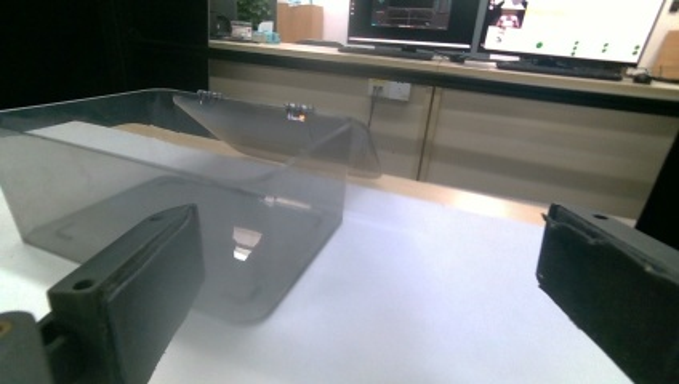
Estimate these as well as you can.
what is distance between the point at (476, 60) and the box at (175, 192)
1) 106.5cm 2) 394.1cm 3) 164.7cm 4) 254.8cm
3
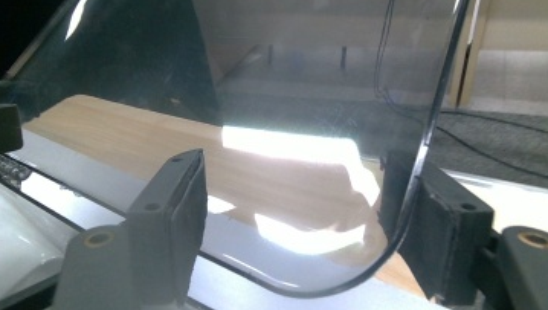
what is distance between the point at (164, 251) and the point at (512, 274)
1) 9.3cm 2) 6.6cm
2
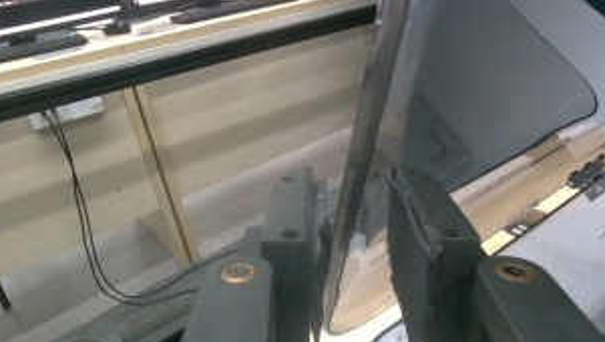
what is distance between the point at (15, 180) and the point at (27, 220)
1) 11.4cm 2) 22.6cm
1
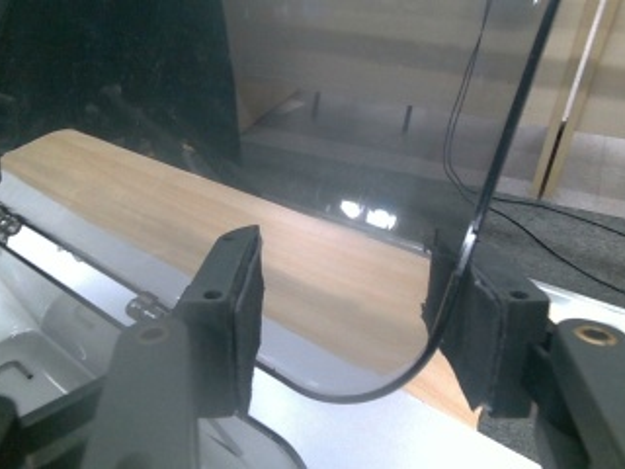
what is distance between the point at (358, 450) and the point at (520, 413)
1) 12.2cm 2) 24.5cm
1
